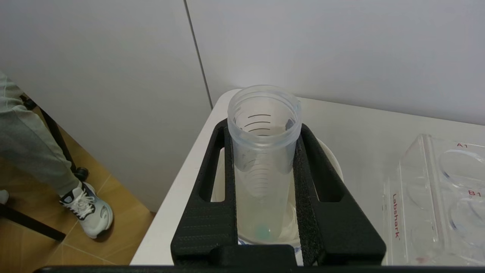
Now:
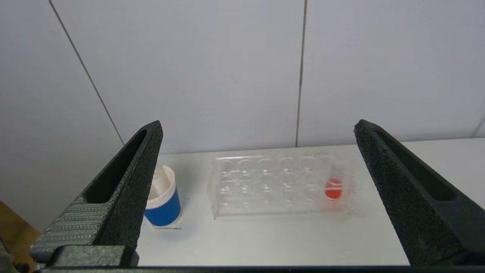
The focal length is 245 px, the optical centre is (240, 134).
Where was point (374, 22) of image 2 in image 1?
out of view
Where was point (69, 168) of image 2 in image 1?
[112, 85]
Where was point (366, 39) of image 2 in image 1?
out of view
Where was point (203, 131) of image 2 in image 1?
[356, 61]
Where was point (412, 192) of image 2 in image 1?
on the gripper
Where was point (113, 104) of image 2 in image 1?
out of view
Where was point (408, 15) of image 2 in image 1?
out of view
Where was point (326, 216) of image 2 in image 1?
out of view
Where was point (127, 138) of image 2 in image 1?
[202, 52]
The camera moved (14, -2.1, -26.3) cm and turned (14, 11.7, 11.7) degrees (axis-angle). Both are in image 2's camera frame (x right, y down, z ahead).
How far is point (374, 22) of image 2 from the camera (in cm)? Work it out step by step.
In image 1: out of view, so can't triangulate
Estimated depth ≈ 40.4 cm
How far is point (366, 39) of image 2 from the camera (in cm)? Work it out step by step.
In image 1: out of view, so can't triangulate
Estimated depth ≈ 42.2 cm
